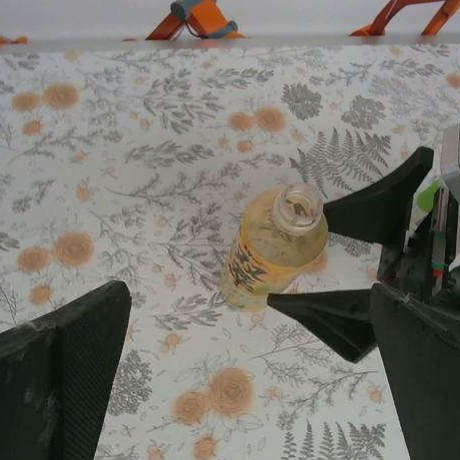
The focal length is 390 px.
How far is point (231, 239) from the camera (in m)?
0.45
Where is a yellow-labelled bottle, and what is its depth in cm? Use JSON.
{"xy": [282, 234], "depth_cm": 25.5}
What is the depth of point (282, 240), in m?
0.26
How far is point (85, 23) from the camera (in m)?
0.52
